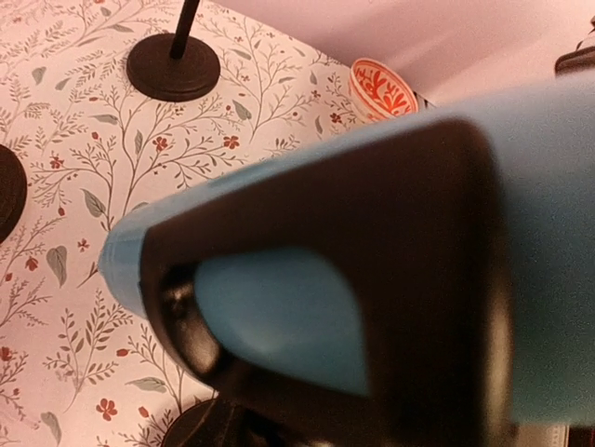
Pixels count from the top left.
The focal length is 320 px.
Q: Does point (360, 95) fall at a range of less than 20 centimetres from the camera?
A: No
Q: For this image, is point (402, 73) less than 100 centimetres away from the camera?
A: Yes
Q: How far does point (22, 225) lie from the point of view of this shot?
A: 20.2 centimetres
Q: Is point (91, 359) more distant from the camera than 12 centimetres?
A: Yes
